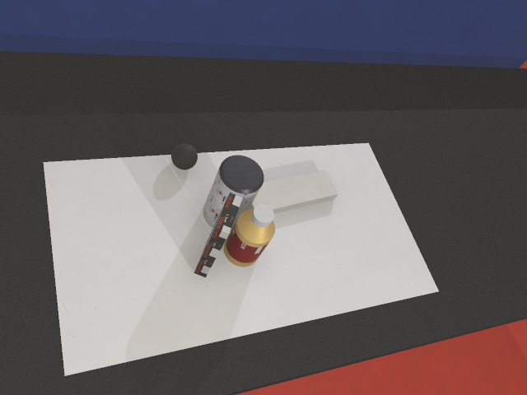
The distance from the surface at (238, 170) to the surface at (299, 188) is 7.1in.
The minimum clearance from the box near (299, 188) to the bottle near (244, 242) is 1.3in.
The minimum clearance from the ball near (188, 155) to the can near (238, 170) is 2.3in.
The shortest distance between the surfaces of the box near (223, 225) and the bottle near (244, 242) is 0.4in.
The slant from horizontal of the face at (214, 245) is 90°.
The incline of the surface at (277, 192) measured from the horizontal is 0°.
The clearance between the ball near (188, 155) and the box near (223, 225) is 4.9in.
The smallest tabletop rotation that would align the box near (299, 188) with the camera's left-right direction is 24°.
